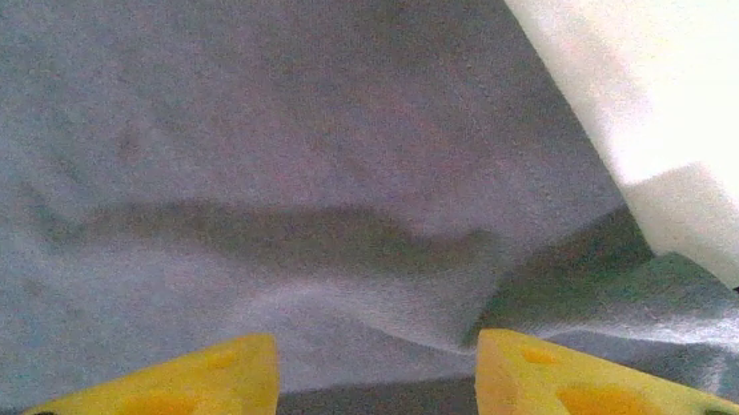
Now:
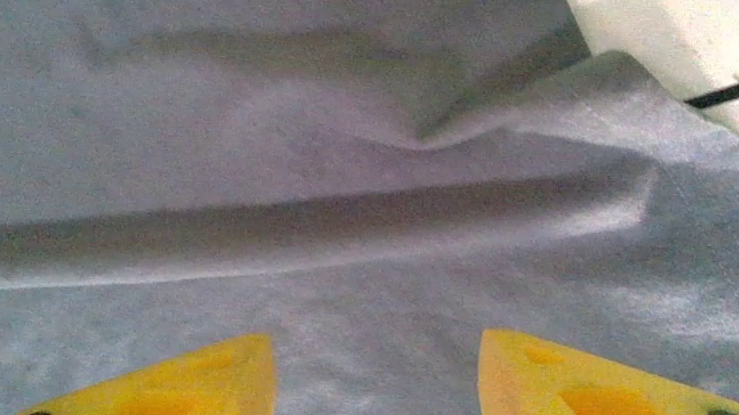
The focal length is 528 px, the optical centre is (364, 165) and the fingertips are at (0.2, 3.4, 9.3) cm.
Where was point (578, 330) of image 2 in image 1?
out of view
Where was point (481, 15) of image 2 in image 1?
[518, 194]
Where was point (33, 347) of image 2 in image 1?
out of view
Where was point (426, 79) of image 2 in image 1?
[461, 269]
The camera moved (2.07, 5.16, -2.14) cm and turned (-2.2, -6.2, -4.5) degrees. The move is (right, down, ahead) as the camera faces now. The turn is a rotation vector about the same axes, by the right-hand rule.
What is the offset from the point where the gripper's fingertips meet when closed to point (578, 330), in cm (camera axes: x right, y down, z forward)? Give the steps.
In image 1: out of view, so can't triangulate
Depth by eye ≈ 16.3 cm
Right of the camera = (x - centre x) × depth / focal length = (578 - 364) × 16.3 / 528 = 6.6 cm
Down from the camera = (y - centre y) × depth / focal length = (330 - 165) × 16.3 / 528 = 5.1 cm
Offset = (right, down, depth) - fingertips = (6.6, 5.1, 16.3) - (0.2, 3.4, 9.3) = (6.4, 1.7, 7.0) cm
Between the fingers? no
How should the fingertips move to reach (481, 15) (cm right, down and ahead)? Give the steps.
In image 1: (518, 194)
Lens distortion: small
With the camera's turn undone = (518, 194) rotated by (2.2, 6.2, 4.5) degrees = (580, 189)
Parallax in y = 189 - 15 = 174 px
Pixels from centre = 189 - 165 = 24 px
Depth = (focal length × move down - pixels from centre × move ahead) / parallax = (528 × 5.16 - 24 × (-2.14)) / 174 = (2724.48 - (-51.36)) / 174 = 2775.84 / 174 = 16.0 cm
Right of the camera = (x - centre x) × depth / focal length = (481 - 364) × 16.0 / 528 = 3.5 cm
Down from the camera = (y - centre y) × depth / focal length = (15 - 165) × 16.0 / 528 = -4.5 cm
Offset = (right, down, depth) - fingertips = (3.5, -4.5, 16.0) - (0.2, 3.4, 9.3) = (3.3, -7.9, 6.7) cm
Between the fingers? no
